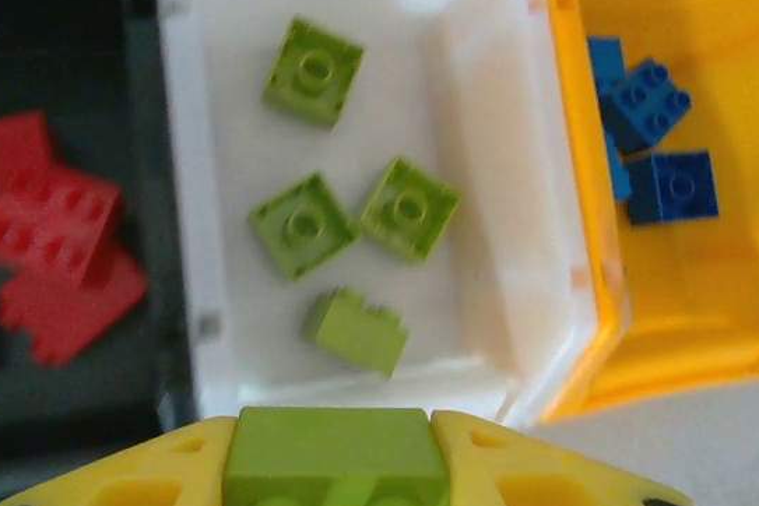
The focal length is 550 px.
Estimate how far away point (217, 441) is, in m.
0.08
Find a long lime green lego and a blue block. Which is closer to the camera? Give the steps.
Long lime green lego: at (364, 334), depth: about 19.8 cm
Blue block: at (671, 183), depth: about 24.3 cm
Comparison: 19.8 < 24.3
Closer: long lime green lego
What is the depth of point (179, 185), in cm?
14.8
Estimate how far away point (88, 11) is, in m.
0.19
